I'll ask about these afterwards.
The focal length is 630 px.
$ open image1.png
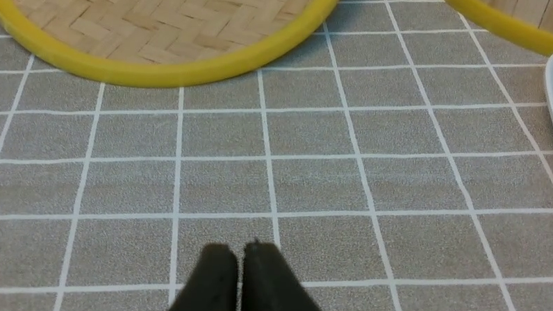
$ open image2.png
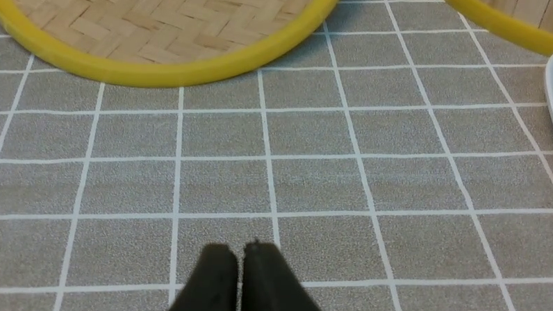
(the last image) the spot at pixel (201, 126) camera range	34.1 cm
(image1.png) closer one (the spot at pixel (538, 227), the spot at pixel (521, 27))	The spot at pixel (538, 227)
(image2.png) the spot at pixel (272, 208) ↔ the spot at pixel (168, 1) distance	17.8 cm
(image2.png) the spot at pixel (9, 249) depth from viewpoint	27.4 cm
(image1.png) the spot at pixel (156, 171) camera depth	31.4 cm
